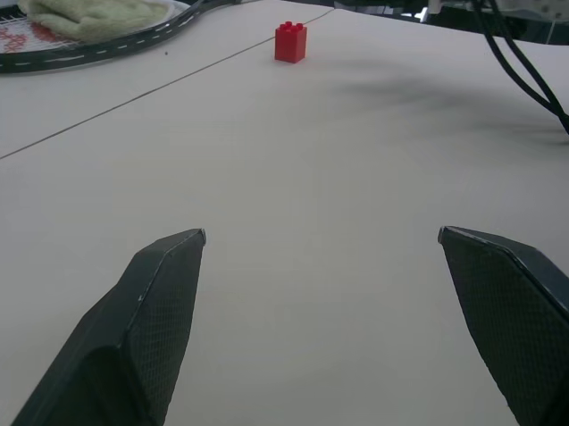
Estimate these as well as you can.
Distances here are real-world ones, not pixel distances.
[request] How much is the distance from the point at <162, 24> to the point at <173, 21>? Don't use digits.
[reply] One inch.
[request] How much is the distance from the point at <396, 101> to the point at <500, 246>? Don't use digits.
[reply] Twelve inches.
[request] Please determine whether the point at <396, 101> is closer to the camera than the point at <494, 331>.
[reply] No.
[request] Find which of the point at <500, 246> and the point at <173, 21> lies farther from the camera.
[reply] The point at <173, 21>.
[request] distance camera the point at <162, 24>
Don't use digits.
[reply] Eighteen inches.
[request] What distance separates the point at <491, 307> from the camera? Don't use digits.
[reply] Three inches.
